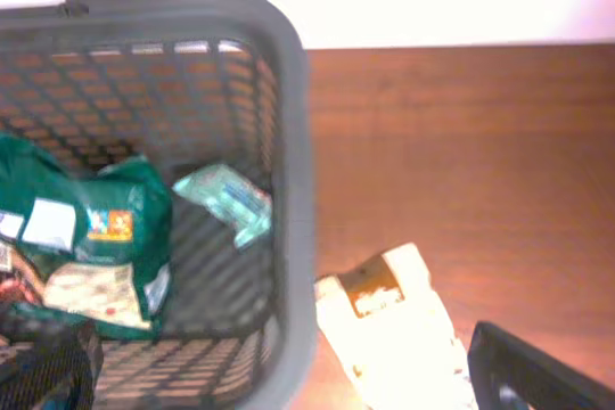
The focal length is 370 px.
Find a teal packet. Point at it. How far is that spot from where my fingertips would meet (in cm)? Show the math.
Where the fingertips would meet: at (285, 339), depth ≈ 9.5 cm
Teal packet: at (214, 187), depth ≈ 46.7 cm
Ahead = object depth - fingertip depth = 46.7 - 9.5 = 37.2 cm
Right of the fingertips ≈ -9.0 cm
Down from the fingertips ≈ -5.5 cm
Straight-line distance = √(ahead² + right² + down²) = √(37.2² + (-9.0)² + (-5.5)²) = 38.7 cm
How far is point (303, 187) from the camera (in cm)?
22.8
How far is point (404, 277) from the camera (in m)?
0.468
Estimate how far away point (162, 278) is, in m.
0.436
